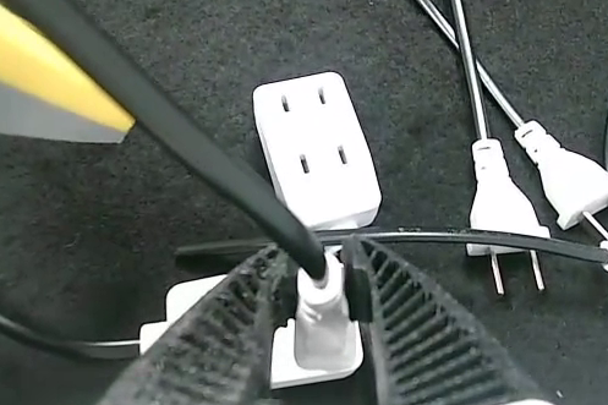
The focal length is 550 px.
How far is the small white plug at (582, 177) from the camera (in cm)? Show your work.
Actual size ≈ 2.0 cm
Endpoints: (546, 196), (603, 168)
Size in the image = √((603 - 546)² + (196 - 168)²) = 64 px
Distance from the camera = focal length · actual size / size in the image = 550 · 2.0 / 64 = 17.2 cm
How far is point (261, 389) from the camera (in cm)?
9.3
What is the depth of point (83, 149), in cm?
17.9
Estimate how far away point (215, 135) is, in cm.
18.6
